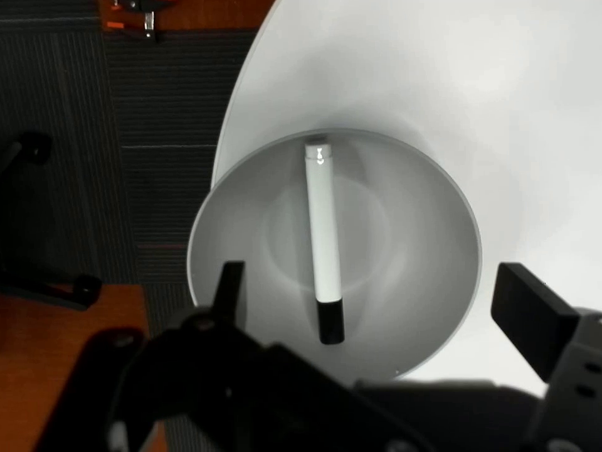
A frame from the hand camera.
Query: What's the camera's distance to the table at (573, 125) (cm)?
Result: It's roughly 30.5 cm from the lens.
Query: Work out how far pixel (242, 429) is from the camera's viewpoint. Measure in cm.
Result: Pixel (242, 429) sits about 9.8 cm away.
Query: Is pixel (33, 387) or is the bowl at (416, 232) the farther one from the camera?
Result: Pixel (33, 387) is more distant.
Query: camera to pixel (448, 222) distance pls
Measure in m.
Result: 0.289 m or so.
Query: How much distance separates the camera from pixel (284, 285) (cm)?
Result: Estimated at 34.3 cm.
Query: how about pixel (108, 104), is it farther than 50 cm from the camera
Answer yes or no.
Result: yes
